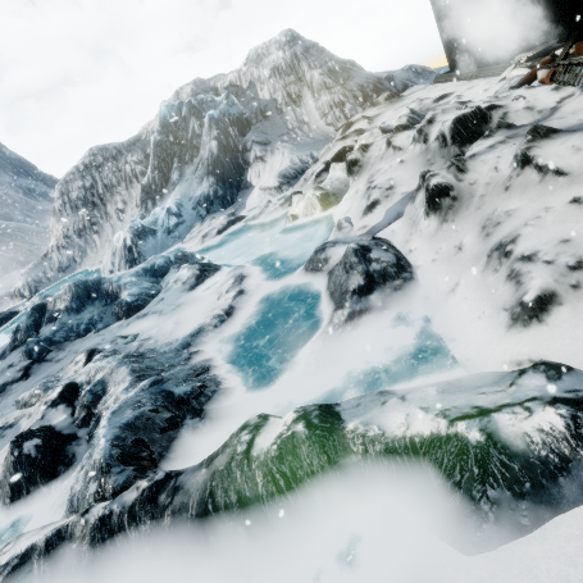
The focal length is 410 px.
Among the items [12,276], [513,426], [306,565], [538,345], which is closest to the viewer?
[513,426]

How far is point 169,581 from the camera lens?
363 cm

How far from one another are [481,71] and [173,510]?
13188mm

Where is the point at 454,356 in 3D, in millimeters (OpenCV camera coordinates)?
(1747, 689, 4329)

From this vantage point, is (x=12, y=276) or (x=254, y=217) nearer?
(x=254, y=217)

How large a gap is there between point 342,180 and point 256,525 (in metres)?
8.90

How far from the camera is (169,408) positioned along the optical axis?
5.28m

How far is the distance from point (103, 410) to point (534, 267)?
18.3 ft

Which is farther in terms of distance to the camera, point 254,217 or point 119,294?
point 254,217

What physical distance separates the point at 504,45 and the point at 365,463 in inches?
490

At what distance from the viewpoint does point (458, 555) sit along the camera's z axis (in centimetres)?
266

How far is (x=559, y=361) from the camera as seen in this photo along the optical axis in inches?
127

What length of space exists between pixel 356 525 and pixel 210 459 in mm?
1645

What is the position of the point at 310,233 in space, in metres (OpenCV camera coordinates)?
(0.51, -1.49, 10.33)

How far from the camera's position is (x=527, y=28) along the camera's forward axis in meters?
9.66

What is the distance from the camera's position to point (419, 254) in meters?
5.94

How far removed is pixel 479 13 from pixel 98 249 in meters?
19.9

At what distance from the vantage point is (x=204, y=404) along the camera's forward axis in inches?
208

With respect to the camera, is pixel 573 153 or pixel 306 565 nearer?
pixel 306 565

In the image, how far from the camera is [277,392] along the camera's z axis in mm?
5026

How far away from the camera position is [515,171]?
5001 mm

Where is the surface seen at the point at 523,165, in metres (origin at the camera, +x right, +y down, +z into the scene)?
(2.89, -1.57, 4.88)

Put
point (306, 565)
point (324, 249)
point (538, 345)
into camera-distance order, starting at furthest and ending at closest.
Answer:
point (324, 249), point (538, 345), point (306, 565)
